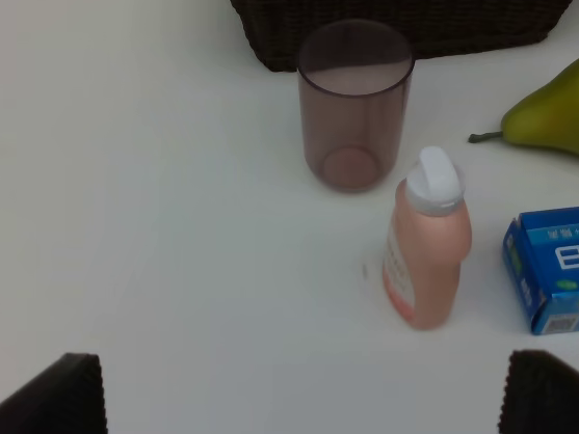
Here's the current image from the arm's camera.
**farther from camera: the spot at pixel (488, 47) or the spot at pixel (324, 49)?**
The spot at pixel (488, 47)

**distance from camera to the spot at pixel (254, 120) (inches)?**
15.4 inches

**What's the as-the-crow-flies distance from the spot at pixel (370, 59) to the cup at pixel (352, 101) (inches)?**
1.3 inches

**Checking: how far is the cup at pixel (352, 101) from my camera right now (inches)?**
11.5 inches

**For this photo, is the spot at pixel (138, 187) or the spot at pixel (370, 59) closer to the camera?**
The spot at pixel (370, 59)

